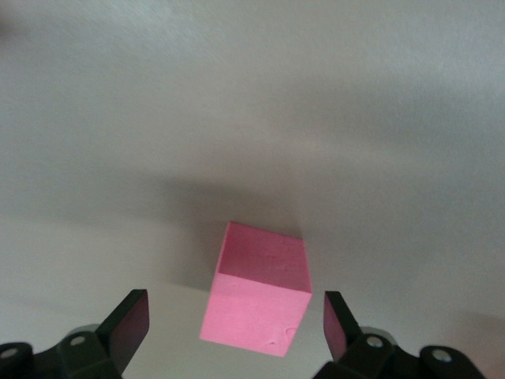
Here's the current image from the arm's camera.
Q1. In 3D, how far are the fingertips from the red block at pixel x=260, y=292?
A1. Approximately 24 millimetres

